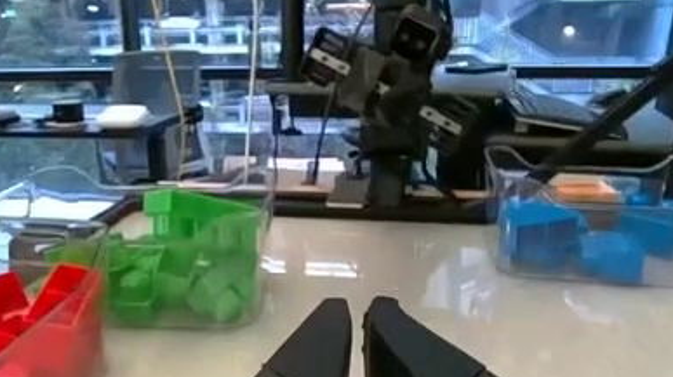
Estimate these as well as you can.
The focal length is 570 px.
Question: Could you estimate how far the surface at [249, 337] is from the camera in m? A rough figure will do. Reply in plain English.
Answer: The camera is 0.45 m from the surface at [249, 337].

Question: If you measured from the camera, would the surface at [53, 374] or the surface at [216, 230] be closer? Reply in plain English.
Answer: The surface at [53, 374] is in front.

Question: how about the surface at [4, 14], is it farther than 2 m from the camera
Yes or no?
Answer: Yes

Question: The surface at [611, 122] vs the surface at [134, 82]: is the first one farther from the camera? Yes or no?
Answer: No

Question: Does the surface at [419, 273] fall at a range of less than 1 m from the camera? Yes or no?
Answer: Yes

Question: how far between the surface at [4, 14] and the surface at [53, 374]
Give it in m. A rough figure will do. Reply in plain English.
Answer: Estimated: 3.67 m.

